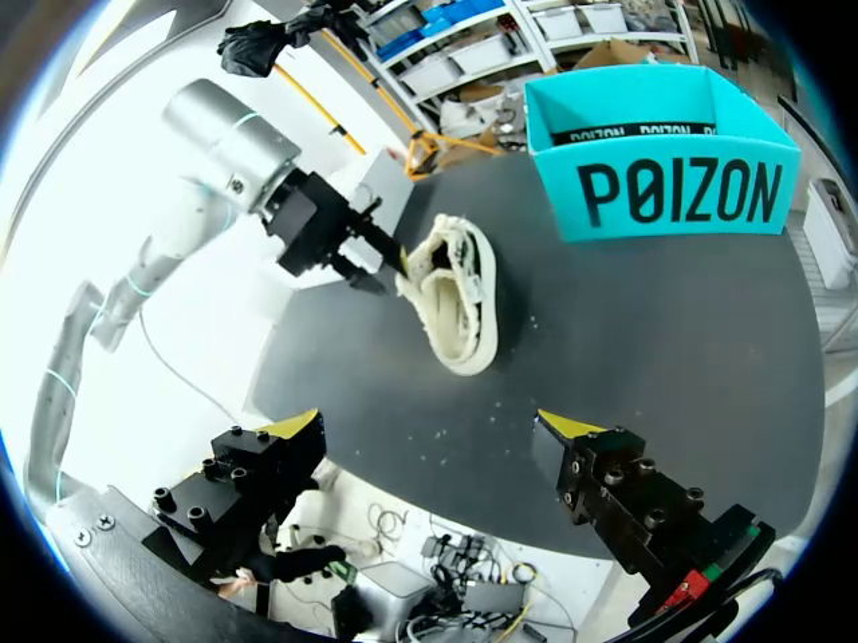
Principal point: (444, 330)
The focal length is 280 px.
### Give the shoe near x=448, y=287's coordinates in the camera frame, in centimetres, with axes x right, y down, z forward.
2.4, -4.1, 38.2

### In centimetres, what is the displacement from the camera's optical center to the teal shoebox? Use the axes x right, y down, z forward.
22.3, -17.3, 19.2

